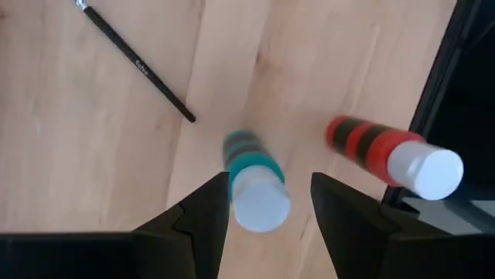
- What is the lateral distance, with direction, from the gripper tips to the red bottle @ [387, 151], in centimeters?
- Right by 7.0 cm
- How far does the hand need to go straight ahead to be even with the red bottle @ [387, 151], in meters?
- 0.038 m
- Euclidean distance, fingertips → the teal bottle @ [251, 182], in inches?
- 0.4 in
